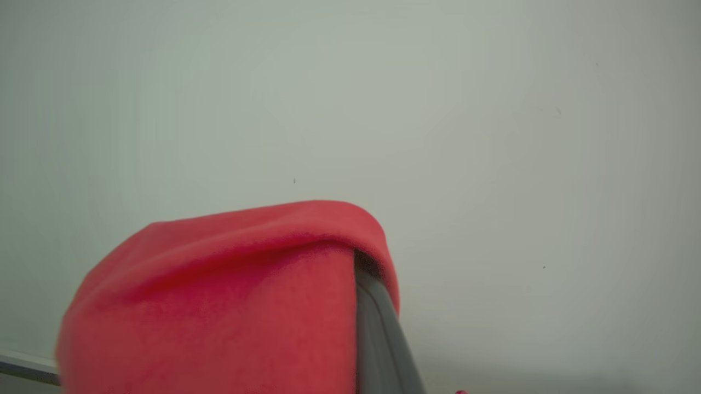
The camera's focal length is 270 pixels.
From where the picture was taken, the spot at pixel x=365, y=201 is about 48.9cm away.
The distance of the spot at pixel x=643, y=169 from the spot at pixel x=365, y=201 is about 52.6cm.
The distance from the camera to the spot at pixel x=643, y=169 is 46.8cm.
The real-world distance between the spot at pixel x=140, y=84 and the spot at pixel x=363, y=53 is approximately 37.5cm.
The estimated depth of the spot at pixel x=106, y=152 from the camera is 45.9cm.
